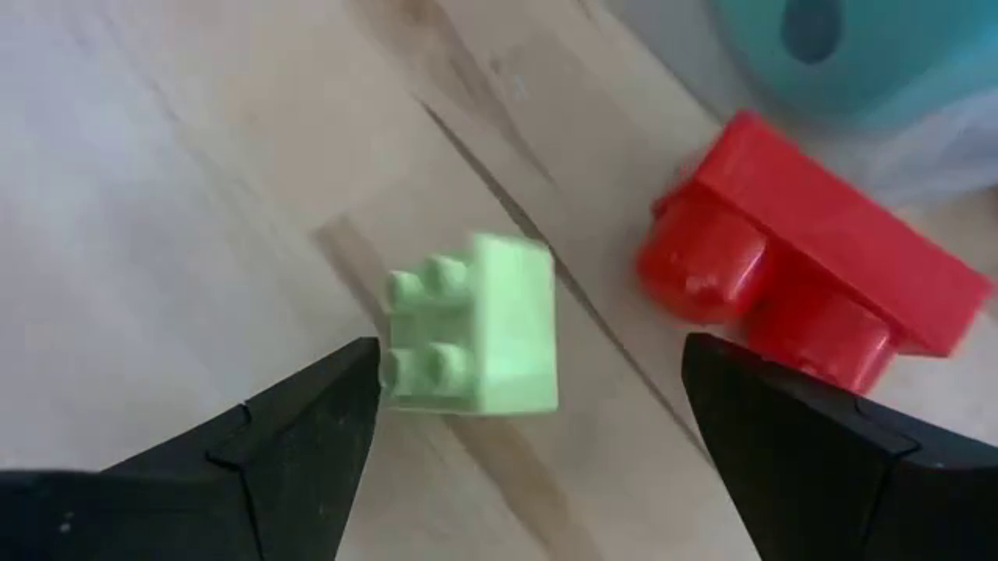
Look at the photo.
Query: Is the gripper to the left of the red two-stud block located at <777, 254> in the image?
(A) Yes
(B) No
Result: (A)
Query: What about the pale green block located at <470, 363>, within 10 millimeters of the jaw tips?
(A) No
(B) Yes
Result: (A)
